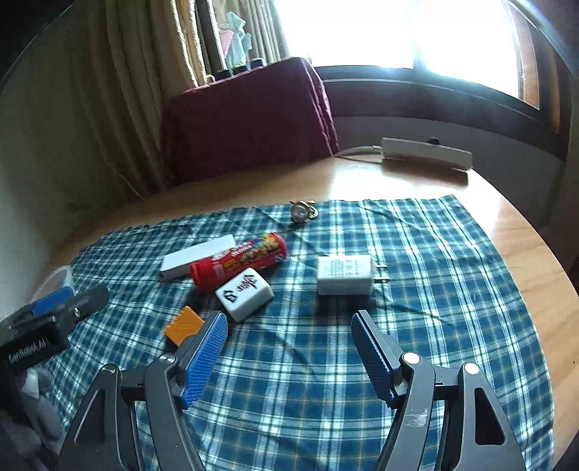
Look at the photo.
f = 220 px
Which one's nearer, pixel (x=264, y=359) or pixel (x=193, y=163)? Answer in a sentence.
I'd say pixel (x=264, y=359).
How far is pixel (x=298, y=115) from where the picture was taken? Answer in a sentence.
The camera is 39.4 cm from pixel (x=298, y=115).
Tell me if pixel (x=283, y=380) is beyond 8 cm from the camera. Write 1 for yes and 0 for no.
1
